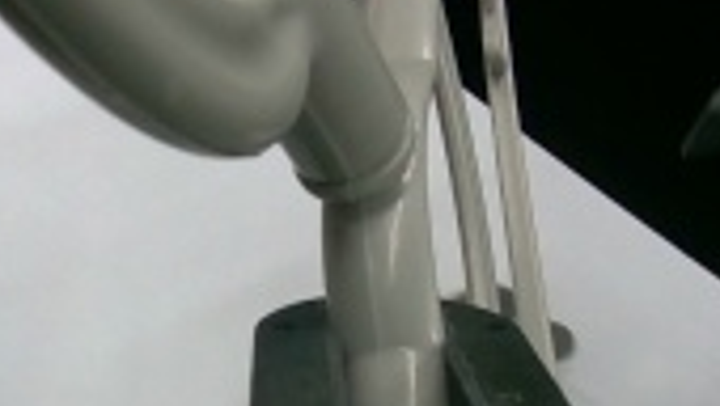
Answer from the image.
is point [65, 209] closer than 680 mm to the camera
Yep

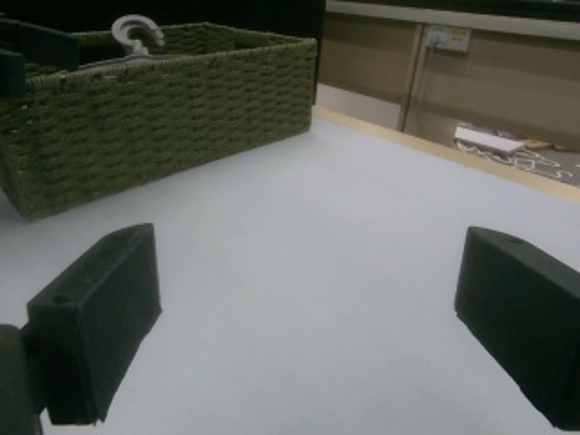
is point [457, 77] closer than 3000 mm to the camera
Yep

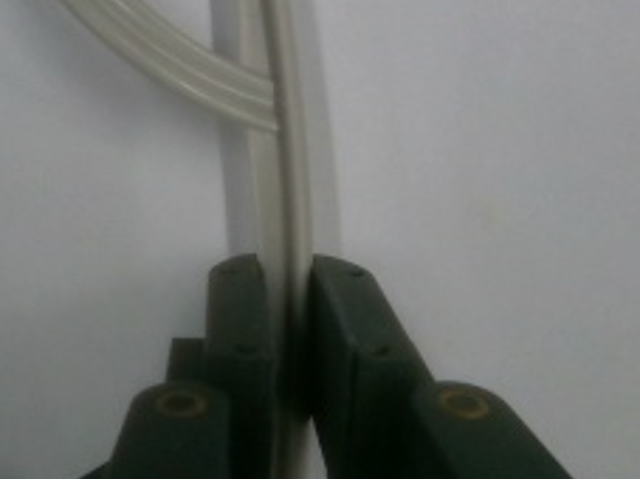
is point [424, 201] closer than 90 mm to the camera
Nope

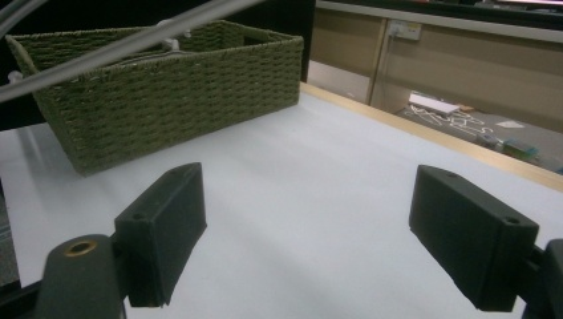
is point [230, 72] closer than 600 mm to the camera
Yep

